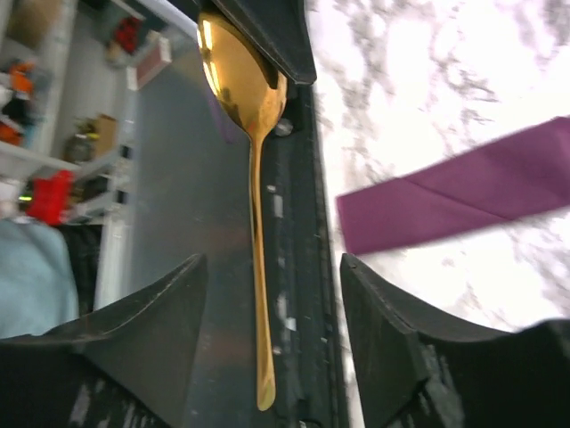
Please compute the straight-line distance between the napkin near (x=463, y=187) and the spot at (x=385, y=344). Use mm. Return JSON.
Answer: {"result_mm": 338}
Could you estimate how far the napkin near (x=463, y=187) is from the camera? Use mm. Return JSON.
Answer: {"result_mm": 375}
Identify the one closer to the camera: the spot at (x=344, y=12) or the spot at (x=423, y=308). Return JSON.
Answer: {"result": "spot at (x=423, y=308)"}
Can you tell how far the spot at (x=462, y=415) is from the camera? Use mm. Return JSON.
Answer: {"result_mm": 55}
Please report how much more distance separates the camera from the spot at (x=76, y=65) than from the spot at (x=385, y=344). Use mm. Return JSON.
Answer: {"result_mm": 2335}
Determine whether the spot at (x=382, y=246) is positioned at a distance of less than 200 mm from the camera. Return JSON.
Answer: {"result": false}
